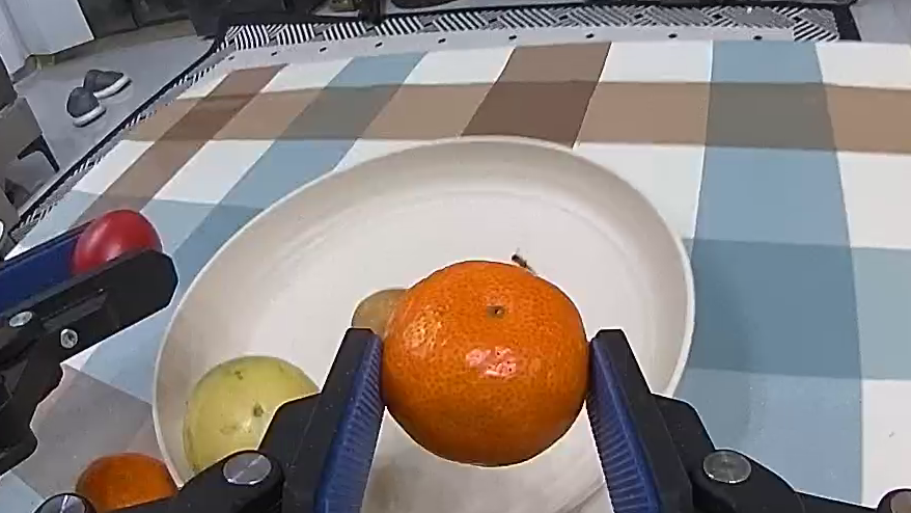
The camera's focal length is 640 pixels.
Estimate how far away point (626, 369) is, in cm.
10.3
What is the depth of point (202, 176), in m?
0.376
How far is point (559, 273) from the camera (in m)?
0.242
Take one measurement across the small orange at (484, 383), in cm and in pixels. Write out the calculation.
Actual span: about 3.8 cm
Endpoints: (481, 464), (489, 262)
Span in the image = sqrt((489 - 481)^2 + (464 - 262)^2) = 202 px
